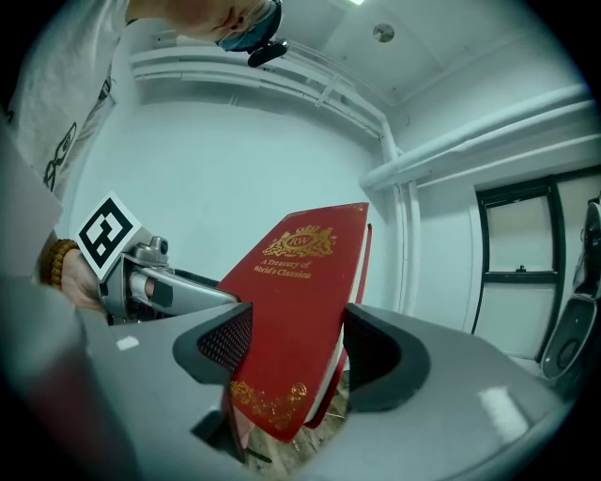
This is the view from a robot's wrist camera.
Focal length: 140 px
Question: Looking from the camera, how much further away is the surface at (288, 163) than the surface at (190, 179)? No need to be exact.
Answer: 0.38 m

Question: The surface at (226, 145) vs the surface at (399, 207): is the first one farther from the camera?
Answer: no

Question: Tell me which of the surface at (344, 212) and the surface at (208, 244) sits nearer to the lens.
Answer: the surface at (344, 212)

